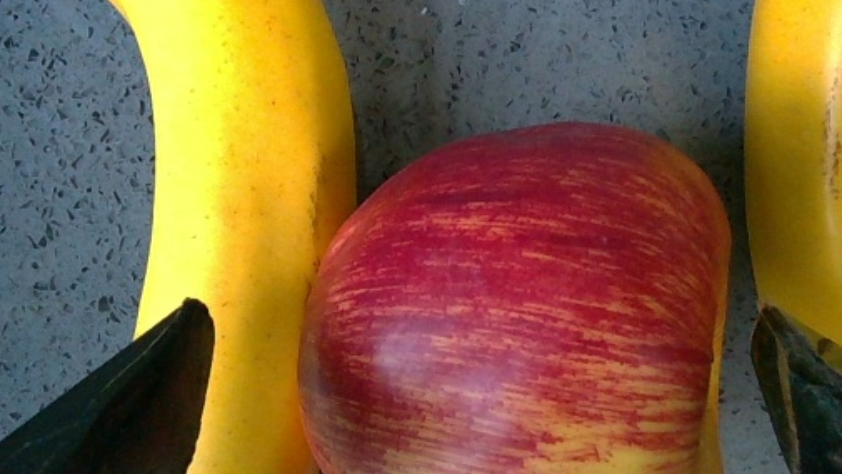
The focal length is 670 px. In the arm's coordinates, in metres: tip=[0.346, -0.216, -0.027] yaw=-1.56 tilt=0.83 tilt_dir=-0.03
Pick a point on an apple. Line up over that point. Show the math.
Apple: pixel (514, 329)
Going straight down, the gripper lands at: (474, 323)
Error right in the image ~ 0.002 m
Error up in the image ~ -0.003 m
Image right, in the arm's axes = (cos(yaw), sin(yaw)) = (cos(-1.56), sin(-1.56)) = (0.011, -1.000)
Image up, in the arm's axes = (-sin(yaw), cos(yaw)) = (1.000, 0.011)
Move = error right * image right + error up * image up = 0.002 * (0.011, -1.000) + (-0.003) * (1.000, 0.011) = (-0.003, -0.002) m
Target = tip + move = (0.346, -0.216) + (-0.003, -0.002) = (0.343, -0.218) m
Length of the move = sqrt((-0.003)**2 + (-0.002)**2) = 0.004 m
Lined up already (within 0.02 m)? 0.004 < 0.02, so yes
